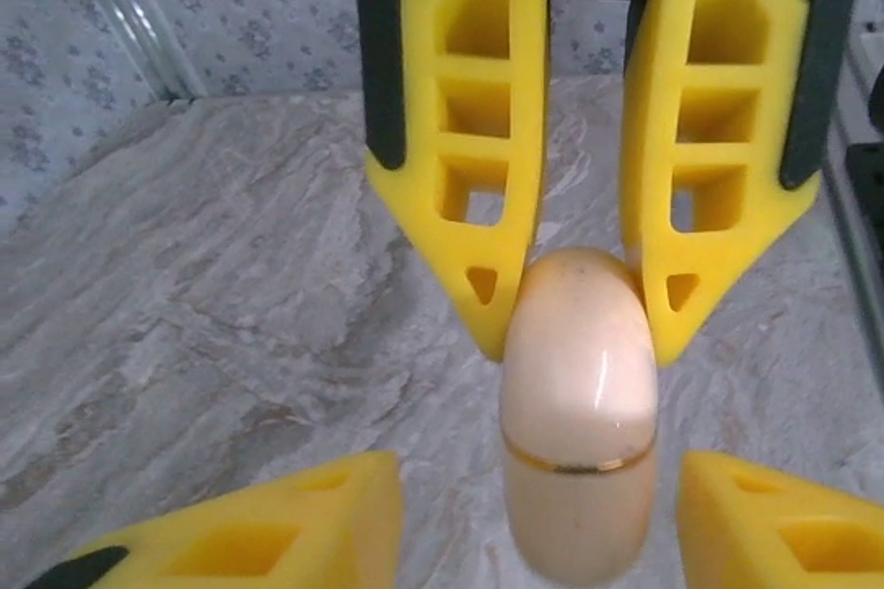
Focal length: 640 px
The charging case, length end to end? 4.8 cm
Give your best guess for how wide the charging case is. 2.1 cm
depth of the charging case 7.9 cm
